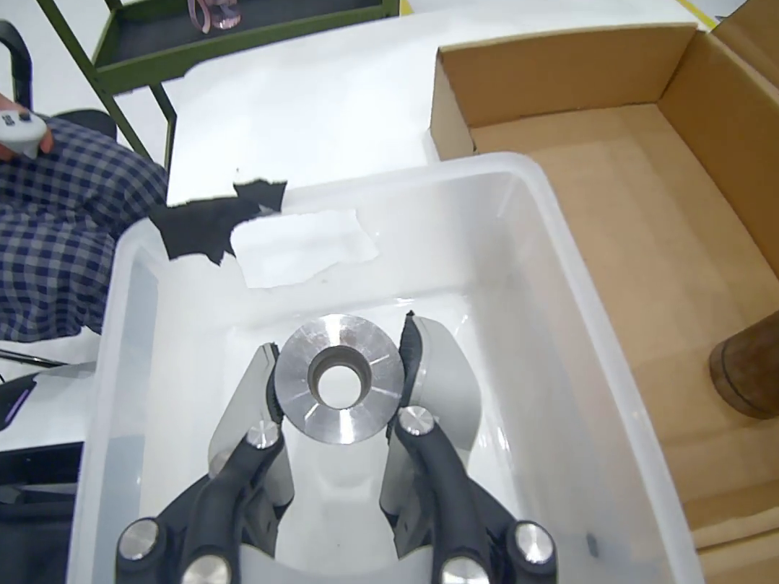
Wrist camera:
Looking through the camera, the tape is about seventeen centimetres away.
A ruler laid along the white label would read about seven centimetres.
